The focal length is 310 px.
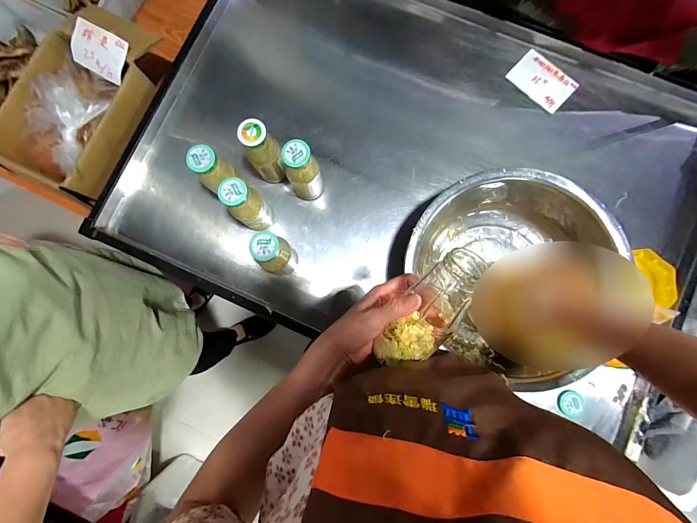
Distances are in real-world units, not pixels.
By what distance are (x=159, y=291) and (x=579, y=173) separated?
1029 millimetres

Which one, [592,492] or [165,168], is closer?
[592,492]

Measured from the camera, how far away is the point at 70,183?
2.099 ft

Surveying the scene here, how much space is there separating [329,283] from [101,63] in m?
0.687

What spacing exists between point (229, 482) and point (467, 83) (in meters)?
0.821

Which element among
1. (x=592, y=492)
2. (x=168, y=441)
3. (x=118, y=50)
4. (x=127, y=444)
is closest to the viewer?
(x=592, y=492)

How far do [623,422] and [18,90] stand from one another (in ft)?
4.712

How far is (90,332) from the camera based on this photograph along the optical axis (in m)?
0.516

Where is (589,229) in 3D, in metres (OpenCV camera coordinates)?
(0.452, -0.060, 0.584)

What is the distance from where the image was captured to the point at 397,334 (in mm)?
341

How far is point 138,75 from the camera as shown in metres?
0.675

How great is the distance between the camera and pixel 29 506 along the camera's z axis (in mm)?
384

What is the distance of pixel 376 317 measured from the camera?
1.062 ft

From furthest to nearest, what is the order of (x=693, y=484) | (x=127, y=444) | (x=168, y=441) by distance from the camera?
1. (x=168, y=441)
2. (x=127, y=444)
3. (x=693, y=484)

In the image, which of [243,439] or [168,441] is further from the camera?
[168,441]

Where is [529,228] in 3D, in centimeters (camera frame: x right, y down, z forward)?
(38.5, -7.1, 66.1)

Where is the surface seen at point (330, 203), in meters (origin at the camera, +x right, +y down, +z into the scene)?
(-0.039, -0.129, 0.695)

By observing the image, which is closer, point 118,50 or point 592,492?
point 592,492

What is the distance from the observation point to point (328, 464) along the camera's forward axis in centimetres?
18.2

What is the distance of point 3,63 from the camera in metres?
0.743

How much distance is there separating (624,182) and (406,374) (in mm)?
742

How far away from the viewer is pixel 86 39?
0.664m

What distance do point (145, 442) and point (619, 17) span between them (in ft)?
5.840
